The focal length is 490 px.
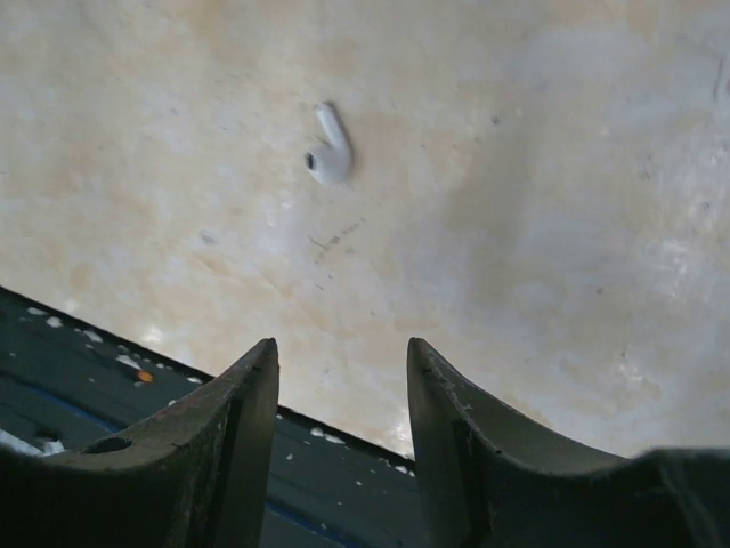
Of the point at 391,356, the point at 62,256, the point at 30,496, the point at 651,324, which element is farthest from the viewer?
the point at 62,256

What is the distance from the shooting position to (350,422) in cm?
24.2

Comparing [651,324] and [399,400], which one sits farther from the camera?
[399,400]

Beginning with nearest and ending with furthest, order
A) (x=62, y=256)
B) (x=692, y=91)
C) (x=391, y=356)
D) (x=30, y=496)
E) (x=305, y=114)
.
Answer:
(x=30, y=496) → (x=692, y=91) → (x=305, y=114) → (x=391, y=356) → (x=62, y=256)

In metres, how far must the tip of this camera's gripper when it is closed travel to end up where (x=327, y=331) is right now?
0.082

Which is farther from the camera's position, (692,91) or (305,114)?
(305,114)

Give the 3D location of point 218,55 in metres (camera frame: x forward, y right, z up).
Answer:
(0.207, -0.062, 0.092)

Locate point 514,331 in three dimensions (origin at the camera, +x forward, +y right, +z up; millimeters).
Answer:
(197, 60, -23)

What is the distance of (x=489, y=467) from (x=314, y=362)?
0.595 feet

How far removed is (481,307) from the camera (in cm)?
19.9

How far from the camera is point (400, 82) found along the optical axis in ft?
0.602

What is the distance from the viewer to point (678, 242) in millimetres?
167

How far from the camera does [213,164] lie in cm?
22.5

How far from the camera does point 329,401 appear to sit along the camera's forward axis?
0.243m

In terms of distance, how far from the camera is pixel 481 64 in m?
0.171

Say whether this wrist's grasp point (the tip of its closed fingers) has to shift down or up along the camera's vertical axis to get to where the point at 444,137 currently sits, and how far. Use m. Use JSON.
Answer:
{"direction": "up", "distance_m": 0.072}

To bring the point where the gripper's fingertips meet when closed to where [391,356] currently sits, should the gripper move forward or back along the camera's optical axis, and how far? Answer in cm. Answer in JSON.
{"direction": "forward", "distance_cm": 7.3}

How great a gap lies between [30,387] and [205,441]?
1.091ft

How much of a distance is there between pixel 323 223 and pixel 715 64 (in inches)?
5.71

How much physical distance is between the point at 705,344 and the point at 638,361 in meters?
0.022

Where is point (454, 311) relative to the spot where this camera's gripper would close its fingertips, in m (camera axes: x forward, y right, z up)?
(0.055, 0.043, 0.006)

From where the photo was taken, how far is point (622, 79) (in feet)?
0.519

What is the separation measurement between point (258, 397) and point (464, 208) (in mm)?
115

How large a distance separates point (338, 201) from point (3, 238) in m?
0.229

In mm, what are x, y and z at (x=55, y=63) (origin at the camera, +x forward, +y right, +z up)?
(240, -154, 104)

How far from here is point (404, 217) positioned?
0.654 ft

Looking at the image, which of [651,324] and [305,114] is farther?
[305,114]
